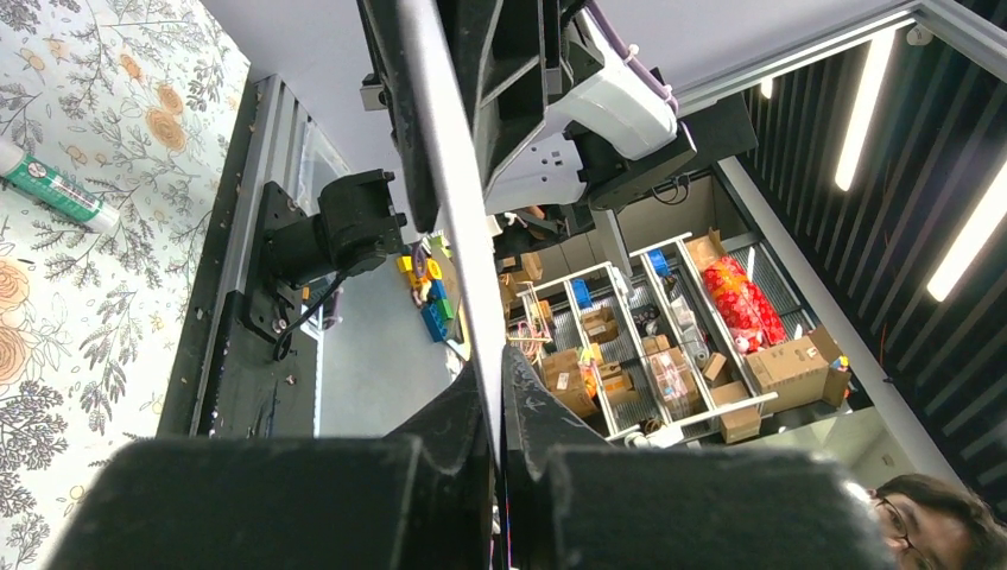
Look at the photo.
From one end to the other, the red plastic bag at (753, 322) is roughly 760 mm.
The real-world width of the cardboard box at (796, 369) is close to 506 mm.
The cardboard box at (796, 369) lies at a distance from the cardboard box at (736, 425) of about 574 mm.
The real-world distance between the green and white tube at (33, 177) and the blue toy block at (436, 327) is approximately 655 mm.
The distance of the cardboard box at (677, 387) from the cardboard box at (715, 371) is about 335 mm.
